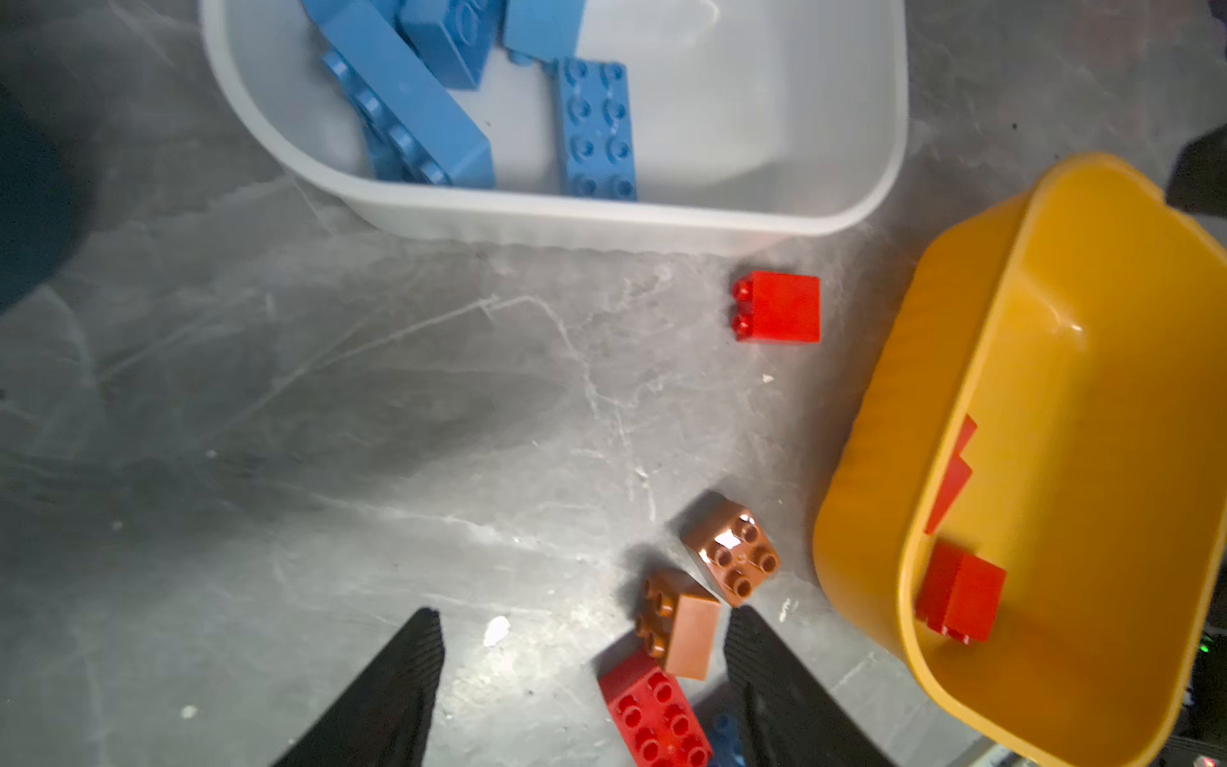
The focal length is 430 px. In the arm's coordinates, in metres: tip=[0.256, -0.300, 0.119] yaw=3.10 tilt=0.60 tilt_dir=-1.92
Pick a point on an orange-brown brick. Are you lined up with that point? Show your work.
Orange-brown brick: pixel (726, 541)
Where the gripper would land, going straight down: (539, 529)
Error right in the image ≈ 0.083 m
Error up in the image ≈ -0.006 m
Image right, in the arm's axes = (cos(yaw), sin(yaw)) = (cos(3.10), sin(3.10)) = (-0.999, 0.042)
Image up, in the arm's axes = (-sin(yaw), cos(yaw)) = (-0.042, -0.999)
Move = error right × image right + error up × image up = 0.083 × (-0.999, 0.042) + (-0.006) × (-0.042, -0.999) = (-0.083, 0.009) m
New position = tip + move = (0.256, -0.300) + (-0.083, 0.009) = (0.173, -0.291) m
Distance to move = √((-0.083)² + 0.009²) = 0.083 m
Lined up (within 0.02 m)? 0.083 ≥ 0.02, so no
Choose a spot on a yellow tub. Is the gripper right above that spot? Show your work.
Yellow tub: pixel (1058, 331)
Where the gripper would land, going straight down: (539, 529)
Error right in the image ≈ 0.320 m
Error up in the image ≈ 0.099 m
Image right, in the arm's axes = (cos(yaw), sin(yaw)) = (cos(3.10), sin(3.10)) = (-0.999, 0.042)
Image up, in the arm's axes = (-sin(yaw), cos(yaw)) = (-0.042, -0.999)
Move = error right × image right + error up × image up = 0.320 × (-0.999, 0.042) + 0.099 × (-0.042, -0.999) = (-0.324, -0.085) m
New position = tip + move = (0.256, -0.300) + (-0.324, -0.085) = (-0.068, -0.385) m
Distance to move = √((-0.324)² + (-0.085)²) = 0.335 m
Lined up (within 0.02 m)? 0.335 ≥ 0.02, so no
